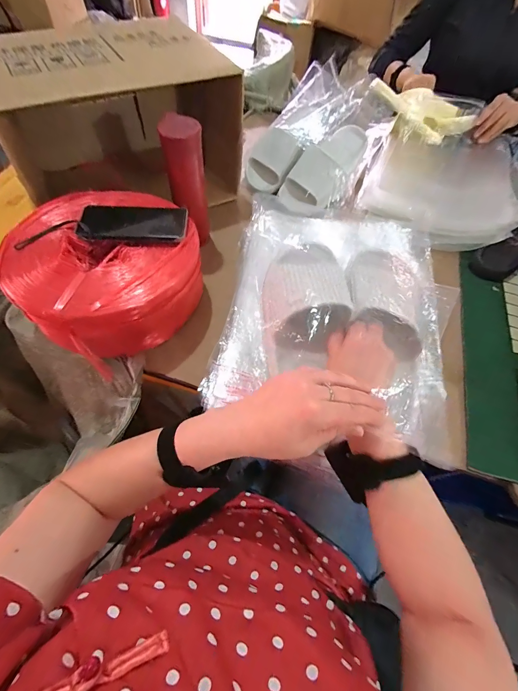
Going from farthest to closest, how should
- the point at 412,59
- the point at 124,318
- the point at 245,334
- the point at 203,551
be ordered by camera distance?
the point at 412,59 → the point at 245,334 → the point at 124,318 → the point at 203,551

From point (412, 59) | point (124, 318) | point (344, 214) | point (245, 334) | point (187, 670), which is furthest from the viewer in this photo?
point (412, 59)

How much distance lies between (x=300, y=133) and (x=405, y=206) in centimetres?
29.8

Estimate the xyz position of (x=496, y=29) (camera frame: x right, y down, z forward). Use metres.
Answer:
(0.644, -0.858, 0.859)

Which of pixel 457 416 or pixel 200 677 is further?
pixel 457 416

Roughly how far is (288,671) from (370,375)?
0.26m

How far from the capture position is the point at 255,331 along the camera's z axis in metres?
0.50

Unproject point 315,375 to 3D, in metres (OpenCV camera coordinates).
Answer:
(0.056, 0.030, 0.306)

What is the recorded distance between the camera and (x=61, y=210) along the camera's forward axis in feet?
1.69

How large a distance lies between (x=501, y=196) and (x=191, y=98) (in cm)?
77.7

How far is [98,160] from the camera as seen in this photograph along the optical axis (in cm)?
80.4

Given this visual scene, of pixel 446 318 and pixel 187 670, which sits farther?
pixel 446 318

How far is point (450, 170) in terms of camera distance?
2.614 feet

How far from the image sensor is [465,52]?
0.93 metres

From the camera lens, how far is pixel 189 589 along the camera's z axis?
0.25 m

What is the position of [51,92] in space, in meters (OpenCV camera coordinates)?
(-0.343, -0.418, 0.512)

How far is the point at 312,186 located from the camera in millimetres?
732

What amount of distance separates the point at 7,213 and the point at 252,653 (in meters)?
0.98

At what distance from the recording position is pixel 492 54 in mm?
890

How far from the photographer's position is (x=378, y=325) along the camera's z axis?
396 millimetres

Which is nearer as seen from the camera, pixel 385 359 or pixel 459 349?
pixel 385 359

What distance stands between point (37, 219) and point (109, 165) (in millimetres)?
448

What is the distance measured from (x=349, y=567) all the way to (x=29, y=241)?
2.268 feet
